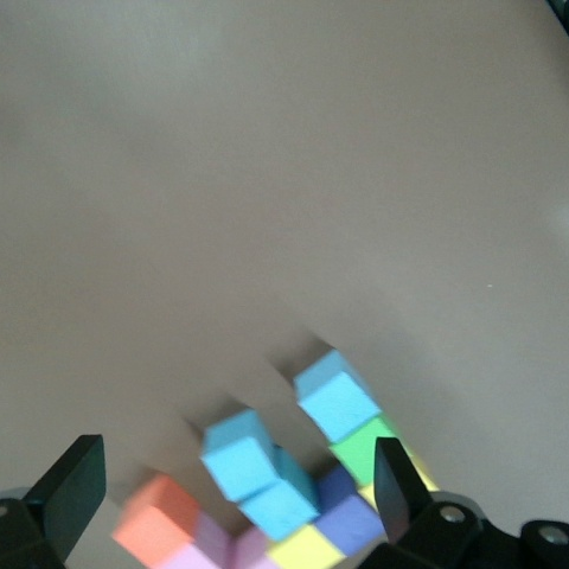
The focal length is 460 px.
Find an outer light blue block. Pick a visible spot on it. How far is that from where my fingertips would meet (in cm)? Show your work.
Where the fingertips would meet: at (239, 463), depth: about 16.4 cm
Outer light blue block: at (286, 506), depth: about 50.0 cm
Forward = object depth - fingertip depth = 50.0 - 16.4 = 33.6 cm
Right of the fingertips: about 3.0 cm
Down from the fingertips: about 17.5 cm
Total distance = sqrt(forward^2 + right^2 + down^2) = sqrt(33.6^2 + 3.0^2 + 17.5^2) = 38.0 cm
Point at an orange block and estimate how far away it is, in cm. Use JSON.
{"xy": [160, 518], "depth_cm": 49.9}
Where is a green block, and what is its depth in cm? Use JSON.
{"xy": [355, 451], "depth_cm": 47.9}
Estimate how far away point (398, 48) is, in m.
0.445
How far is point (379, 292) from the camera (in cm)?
50.2
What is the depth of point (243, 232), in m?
0.484
